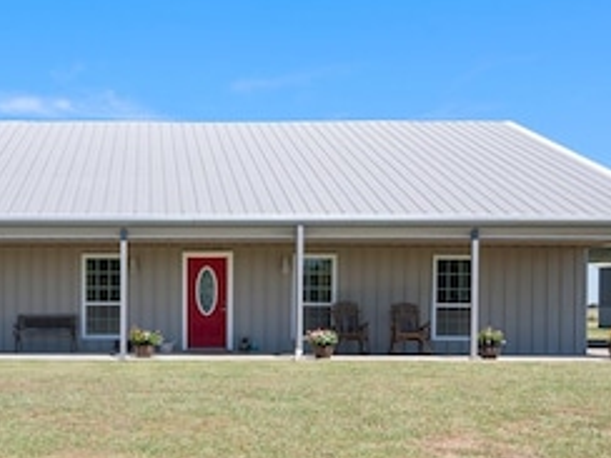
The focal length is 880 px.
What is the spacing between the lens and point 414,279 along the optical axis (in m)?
19.3

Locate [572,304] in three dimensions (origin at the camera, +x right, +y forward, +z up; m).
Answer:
(5.61, 19.73, -1.67)

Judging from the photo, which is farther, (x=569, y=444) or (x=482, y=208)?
(x=482, y=208)

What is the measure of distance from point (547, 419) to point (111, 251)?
36.6 feet

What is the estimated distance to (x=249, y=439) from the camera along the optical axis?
7777 mm

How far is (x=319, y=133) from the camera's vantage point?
2341cm

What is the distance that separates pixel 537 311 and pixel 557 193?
2552mm

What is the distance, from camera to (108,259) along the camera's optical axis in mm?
18355

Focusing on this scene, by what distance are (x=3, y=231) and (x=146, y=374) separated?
507 centimetres

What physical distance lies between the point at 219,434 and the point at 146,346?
30.5 ft

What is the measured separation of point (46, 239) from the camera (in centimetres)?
1676

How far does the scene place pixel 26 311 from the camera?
18.1 metres

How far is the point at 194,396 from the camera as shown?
34.9 ft

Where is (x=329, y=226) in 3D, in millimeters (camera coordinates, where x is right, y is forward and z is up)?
(402, 17052, 18)

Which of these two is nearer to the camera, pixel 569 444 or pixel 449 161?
pixel 569 444

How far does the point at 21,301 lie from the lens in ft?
59.3

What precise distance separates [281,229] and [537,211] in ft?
16.1

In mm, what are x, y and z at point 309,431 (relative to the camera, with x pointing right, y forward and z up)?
(26, 8276, -1920)

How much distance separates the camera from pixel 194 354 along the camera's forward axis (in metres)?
17.9

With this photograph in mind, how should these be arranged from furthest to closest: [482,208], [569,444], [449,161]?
[449,161]
[482,208]
[569,444]

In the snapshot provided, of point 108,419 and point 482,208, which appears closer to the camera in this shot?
point 108,419

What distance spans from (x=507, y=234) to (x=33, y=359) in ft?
30.8

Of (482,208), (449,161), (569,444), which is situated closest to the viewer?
(569,444)
